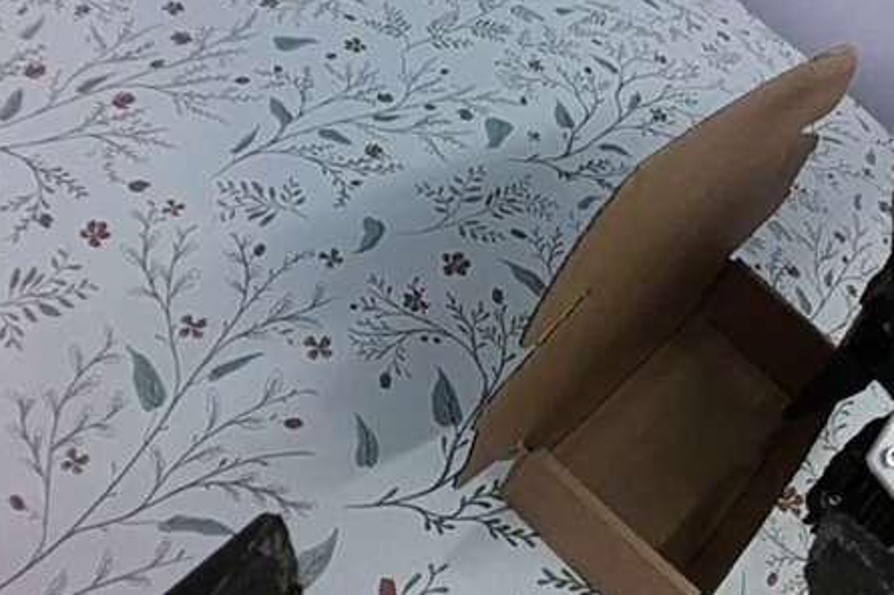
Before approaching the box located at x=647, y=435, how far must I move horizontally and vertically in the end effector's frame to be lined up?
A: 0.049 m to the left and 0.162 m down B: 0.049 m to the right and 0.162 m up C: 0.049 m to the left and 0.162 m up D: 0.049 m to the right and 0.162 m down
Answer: D: 0.049 m to the right and 0.162 m down
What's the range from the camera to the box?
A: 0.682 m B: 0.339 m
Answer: B: 0.339 m
